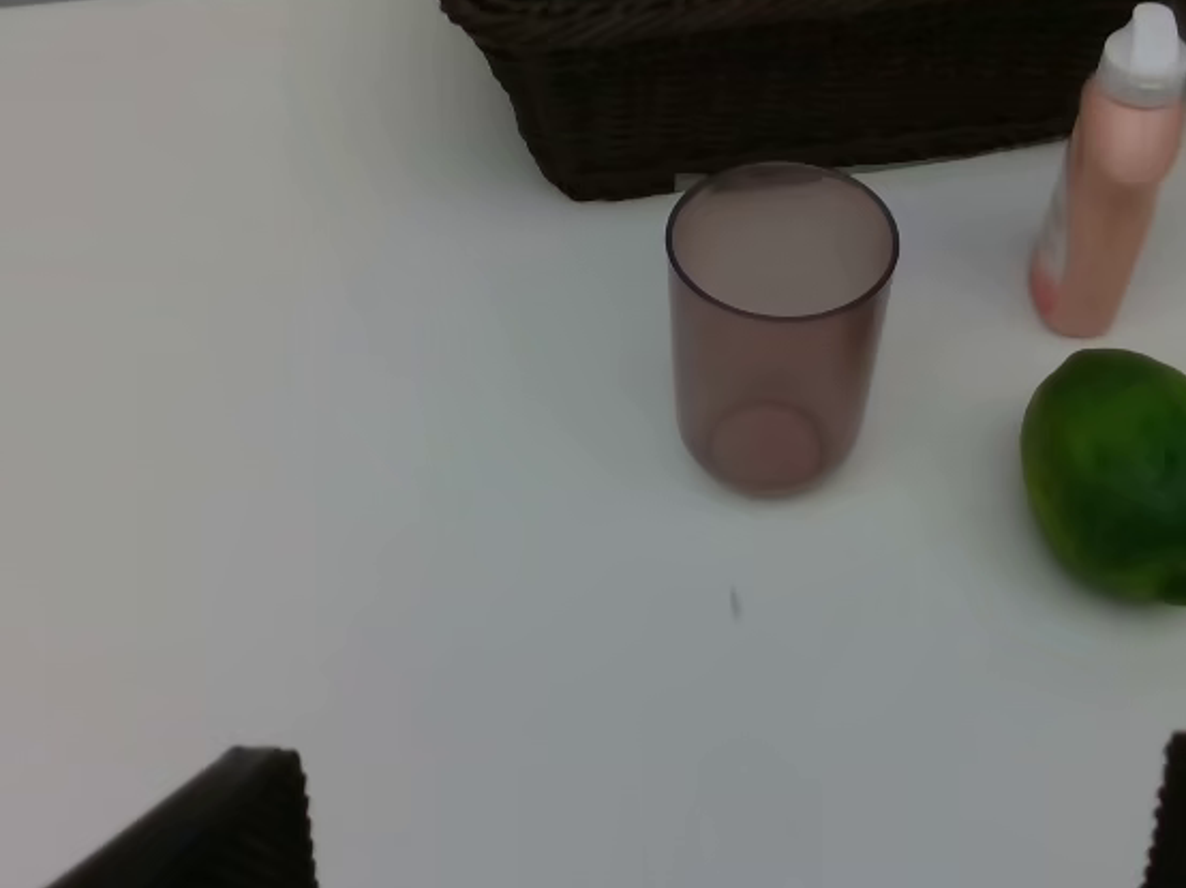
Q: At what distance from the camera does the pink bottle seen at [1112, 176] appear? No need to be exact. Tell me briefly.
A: The pink bottle seen at [1112, 176] is at a depth of 45 cm.
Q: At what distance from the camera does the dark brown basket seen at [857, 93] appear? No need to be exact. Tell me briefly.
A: The dark brown basket seen at [857, 93] is at a depth of 53 cm.
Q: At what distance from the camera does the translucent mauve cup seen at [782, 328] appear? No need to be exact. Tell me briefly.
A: The translucent mauve cup seen at [782, 328] is at a depth of 39 cm.
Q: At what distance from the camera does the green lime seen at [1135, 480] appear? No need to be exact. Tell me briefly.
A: The green lime seen at [1135, 480] is at a depth of 40 cm.
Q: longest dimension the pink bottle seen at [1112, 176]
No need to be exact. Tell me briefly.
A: The estimated length of the pink bottle seen at [1112, 176] is 13 cm.
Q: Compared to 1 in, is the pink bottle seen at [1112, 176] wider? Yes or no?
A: Yes.
